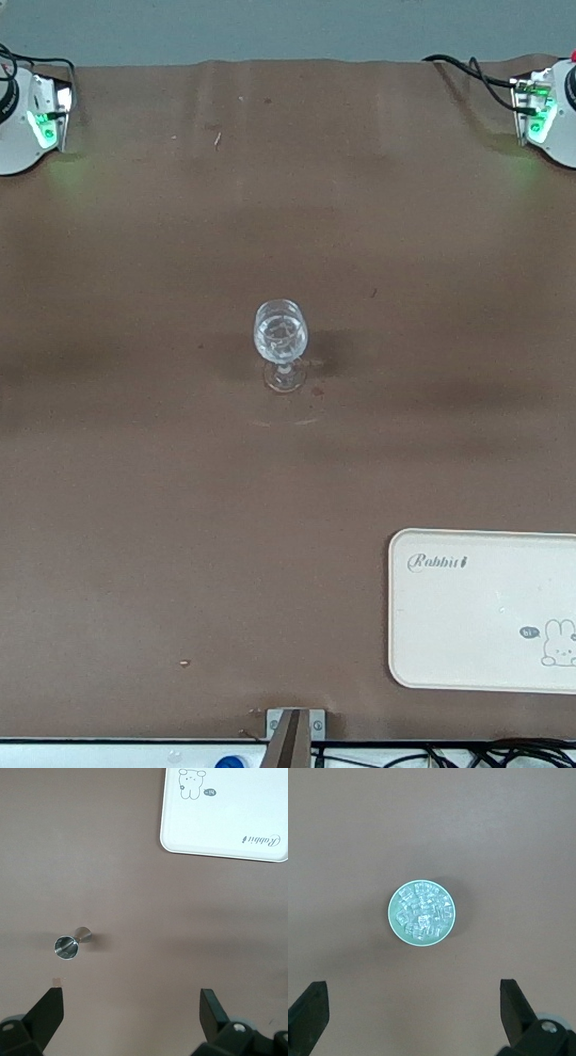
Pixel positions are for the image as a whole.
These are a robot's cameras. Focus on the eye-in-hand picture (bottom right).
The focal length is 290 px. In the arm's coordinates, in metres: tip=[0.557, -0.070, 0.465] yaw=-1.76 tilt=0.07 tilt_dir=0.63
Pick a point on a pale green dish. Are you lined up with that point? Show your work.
Pale green dish: pixel (395, 898)
Going straight down, the gripper lands at: (436, 893)
Gap right in the image ≈ -0.083 m
Gap up in the image ≈ -0.009 m
Image right, in the arm's axes = (cos(yaw), sin(yaw)) = (cos(-1.76), sin(-1.76)) = (-0.188, -0.982)
Image up, in the arm's axes = (-sin(yaw), cos(yaw)) = (0.982, -0.188)
Move = gap right × image right + gap up × image up = -0.083 × (-0.188, -0.982) + (-0.009) × (0.982, -0.188) = (0.007, 0.083) m
Goal = tip + move = (0.557, -0.070) + (0.007, 0.083) = (0.564, 0.013) m
Length of the move = √(0.007² + 0.083²) = 0.083 m
Lined up (within 0.02 m)? 0.083 ≥ 0.02, so no
